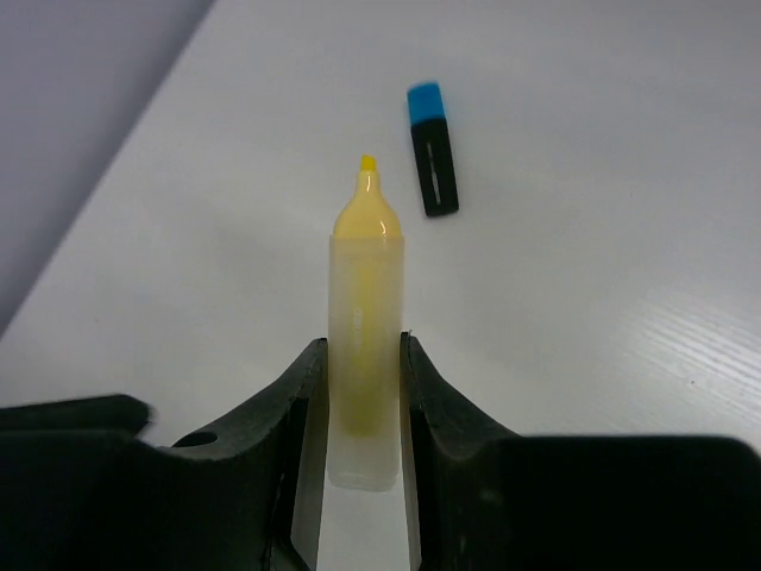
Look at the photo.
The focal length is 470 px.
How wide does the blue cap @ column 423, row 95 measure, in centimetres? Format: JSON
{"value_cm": 2.4}
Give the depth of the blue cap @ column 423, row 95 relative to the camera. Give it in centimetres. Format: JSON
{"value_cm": 34.0}
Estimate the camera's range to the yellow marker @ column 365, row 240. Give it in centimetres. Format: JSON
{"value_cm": 13.8}
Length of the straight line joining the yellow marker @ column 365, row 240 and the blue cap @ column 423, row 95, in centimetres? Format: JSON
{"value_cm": 24.0}
